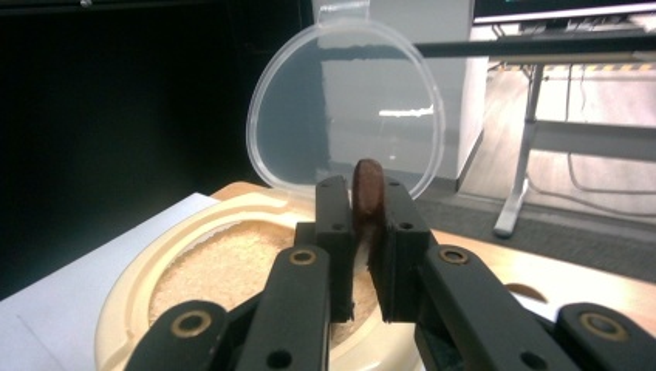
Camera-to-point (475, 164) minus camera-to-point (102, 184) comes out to 1.1 m.
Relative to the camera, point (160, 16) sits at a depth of 1.1 m.
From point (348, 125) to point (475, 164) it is 2.1 m.
